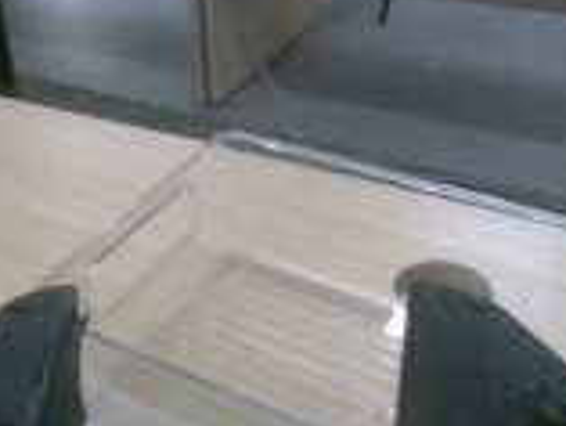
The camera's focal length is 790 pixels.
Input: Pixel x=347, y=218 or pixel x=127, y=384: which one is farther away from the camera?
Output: pixel x=347, y=218
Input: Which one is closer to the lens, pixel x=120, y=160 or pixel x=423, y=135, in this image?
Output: pixel x=120, y=160
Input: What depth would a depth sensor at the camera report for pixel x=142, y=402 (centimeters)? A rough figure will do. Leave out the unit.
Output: 36
